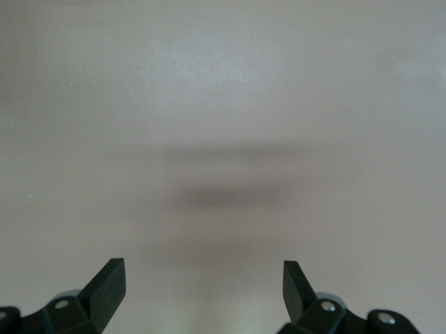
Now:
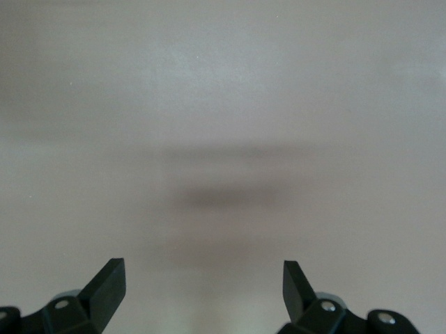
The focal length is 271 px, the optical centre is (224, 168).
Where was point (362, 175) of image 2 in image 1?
[362, 174]
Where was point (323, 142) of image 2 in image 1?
[323, 141]
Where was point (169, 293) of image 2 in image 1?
[169, 293]
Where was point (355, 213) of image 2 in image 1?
[355, 213]
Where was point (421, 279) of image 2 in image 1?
[422, 279]
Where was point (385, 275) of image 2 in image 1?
[385, 275]
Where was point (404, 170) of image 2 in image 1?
[404, 170]
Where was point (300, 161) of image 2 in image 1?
[300, 161]
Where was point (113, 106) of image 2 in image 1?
[113, 105]
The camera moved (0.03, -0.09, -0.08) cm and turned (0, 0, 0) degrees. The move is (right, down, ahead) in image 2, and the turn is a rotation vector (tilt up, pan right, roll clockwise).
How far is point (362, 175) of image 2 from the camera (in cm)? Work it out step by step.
In image 1: (362, 174)
Lens distortion: small
Corrected for the turn = (362, 174) rotated by (0, 0, 0) degrees = (362, 174)
Disparity in y = 174 - 175 = -1 px, too small to triangulate
Depth ≈ 55.6 cm
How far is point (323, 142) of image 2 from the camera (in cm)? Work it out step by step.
In image 1: (323, 141)
Lens distortion: small
Corrected for the turn = (323, 141) rotated by (0, 0, 0) degrees = (323, 141)
Disparity in y = 141 - 142 = -1 px, too small to triangulate
Depth ≈ 53.9 cm
